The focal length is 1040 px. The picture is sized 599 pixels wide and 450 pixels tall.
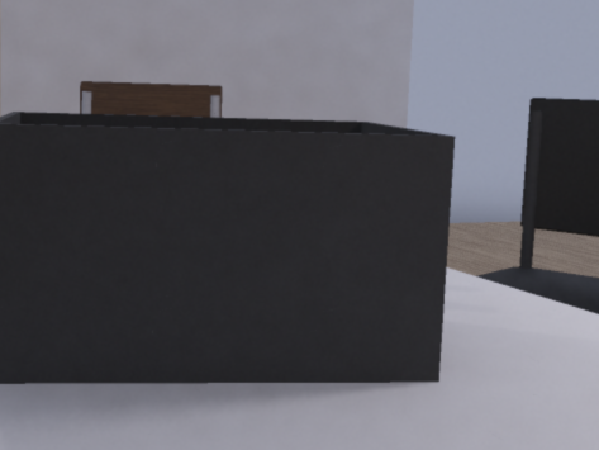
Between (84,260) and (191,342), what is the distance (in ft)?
0.385

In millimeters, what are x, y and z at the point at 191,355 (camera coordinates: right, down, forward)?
(-93, 113, 892)

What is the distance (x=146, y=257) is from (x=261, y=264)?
0.099m

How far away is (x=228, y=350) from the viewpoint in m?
0.898

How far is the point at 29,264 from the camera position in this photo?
0.855 m

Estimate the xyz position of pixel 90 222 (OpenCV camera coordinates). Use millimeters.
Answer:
(-175, -2, 860)

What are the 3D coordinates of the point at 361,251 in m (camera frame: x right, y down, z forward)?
(0.054, 0.023, 0.908)

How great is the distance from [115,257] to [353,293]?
210mm

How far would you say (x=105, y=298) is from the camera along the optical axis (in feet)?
2.858

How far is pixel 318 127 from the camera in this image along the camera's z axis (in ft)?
3.880

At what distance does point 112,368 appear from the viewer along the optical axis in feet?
2.889

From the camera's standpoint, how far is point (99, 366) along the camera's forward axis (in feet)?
2.882

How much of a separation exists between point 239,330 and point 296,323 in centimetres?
5.0

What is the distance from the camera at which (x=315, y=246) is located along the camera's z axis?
2.952 feet

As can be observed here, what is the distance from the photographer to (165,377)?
2.922 ft

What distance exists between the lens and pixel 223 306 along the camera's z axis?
89.2 cm
